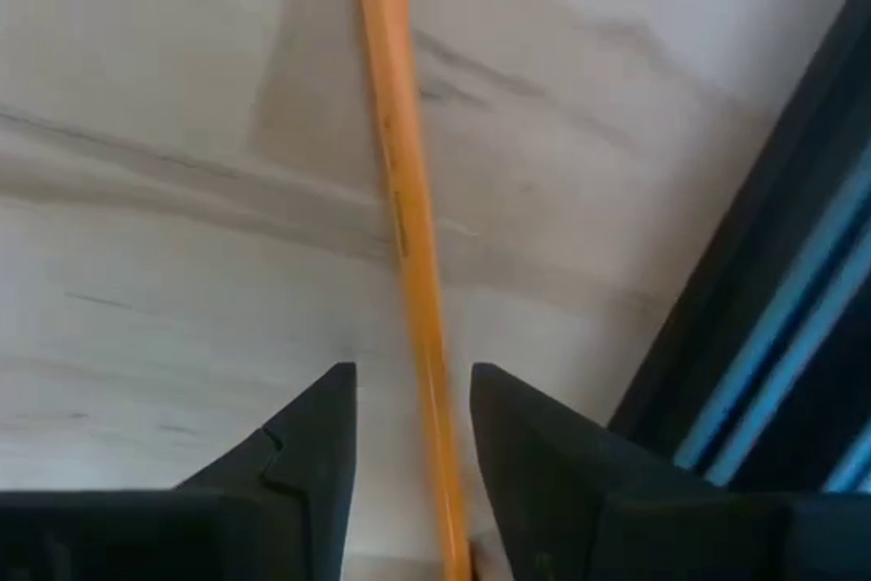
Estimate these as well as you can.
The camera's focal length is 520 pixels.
With the gripper as reference, the black frame rail located at (784, 323) sits to the right.
Relative to the jaws and in their own frame, the orange pencil located at (405, 242) is 0 cm to the left, 3 cm up and 1 cm forward.
The distance from the camera to the black frame rail located at (784, 323) comes out to 13 cm.
